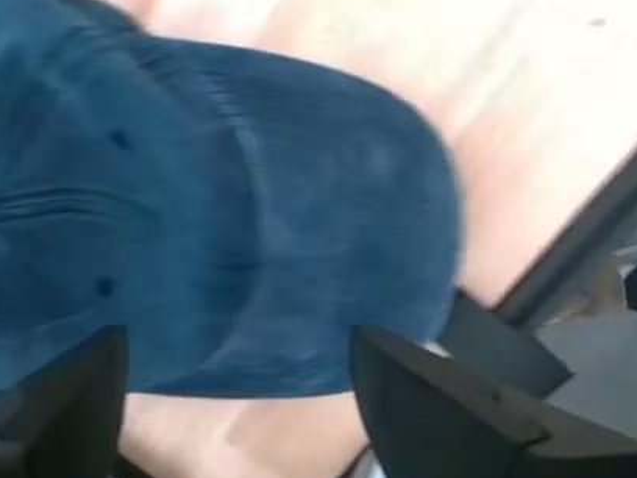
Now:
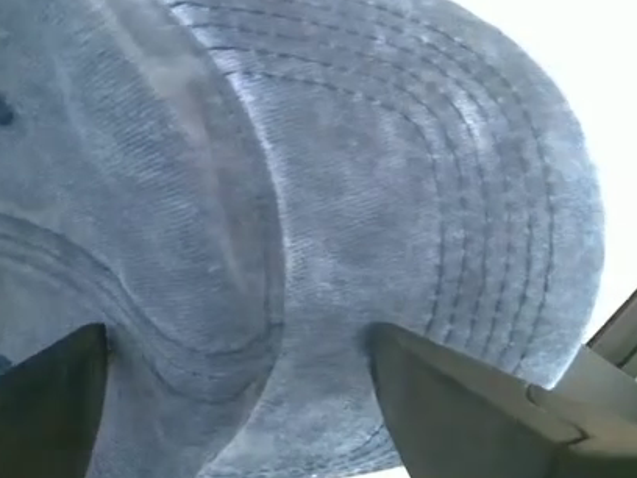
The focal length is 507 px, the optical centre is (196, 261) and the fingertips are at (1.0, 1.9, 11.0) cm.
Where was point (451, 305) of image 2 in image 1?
[360, 265]
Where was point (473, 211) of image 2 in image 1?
[375, 208]
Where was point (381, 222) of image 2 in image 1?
[319, 211]
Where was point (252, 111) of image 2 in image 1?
[250, 149]
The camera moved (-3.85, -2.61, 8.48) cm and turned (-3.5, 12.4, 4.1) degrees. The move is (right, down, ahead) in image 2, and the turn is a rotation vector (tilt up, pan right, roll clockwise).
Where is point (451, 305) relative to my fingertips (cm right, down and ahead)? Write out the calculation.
Same point in image 1: (360, 265)
Lens distortion: small
With the camera's turn undone = (360, 265) rotated by (3.5, -12.4, -4.1) degrees = (244, 227)
Disparity in x = 244 - 451 = -207 px
Pixels from centre = 244 - 196 = 48 px
Depth = (focal length × move right - pixels from centre × move ahead) / disparity = (507 × (-3.85) - 48 × 8.48) / (-207) = (-1951.95 - 407.04) / (-207) = -2358.99 / (-207) = 11.4 cm
Right of the camera = (x - centre x) × depth / focal length = (451 - 196) × 11.4 / 507 = 5.7 cm
Down from the camera = (y - centre y) × depth / focal length = (305 - 261) × 11.4 / 507 = 1.0 cm
Offset = (right, down, depth) - fingertips = (5.7, 1.0, 11.4) - (1.0, 1.9, 11.0) = (4.7, -0.9, 0.4) cm
Would the fingertips close on that exact spot? maybe
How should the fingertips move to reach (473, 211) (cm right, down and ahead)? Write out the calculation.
Same point in image 1: (375, 208)
Lens distortion: small
With the camera's turn undone = (375, 208) rotated by (3.5, -12.4, -4.1) degrees = (255, 171)
Disparity in x = 255 - 473 = -218 px
Pixels from centre = 255 - 196 = 59 px
Depth = (focal length × move right - pixels from centre × move ahead) / disparity = (507 × (-3.85) - 59 × 8.48) / (-218) = (-1951.95 - 500.32) / (-218) = -2452.27 / (-218) = 11.2 cm
Right of the camera = (x - centre x) × depth / focal length = (473 - 196) × 11.2 / 507 = 6.1 cm
Down from the camera = (y - centre y) × depth / focal length = (211 - 261) × 11.2 / 507 = -1.1 cm
Offset = (right, down, depth) - fingertips = (6.1, -1.1, 11.2) - (1.0, 1.9, 11.0) = (5.1, -3.0, 0.2) cm
Would the fingertips close on that exact spot? no
